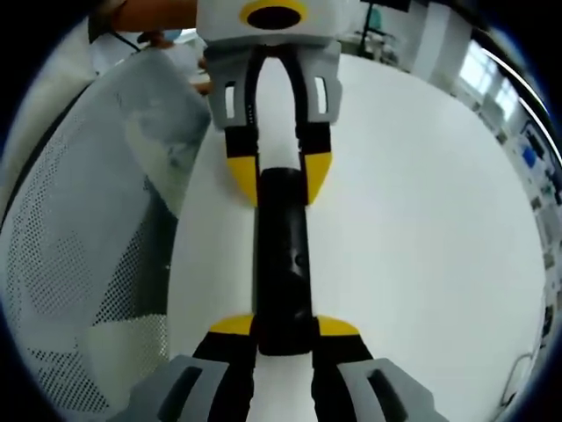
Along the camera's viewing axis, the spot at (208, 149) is 18.8 cm out.
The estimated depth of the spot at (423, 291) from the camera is 12.7 cm.
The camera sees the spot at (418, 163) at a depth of 19.0 cm.
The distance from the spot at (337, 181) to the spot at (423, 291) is 13.7 cm.
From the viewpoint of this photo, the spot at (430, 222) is 15.5 cm away.
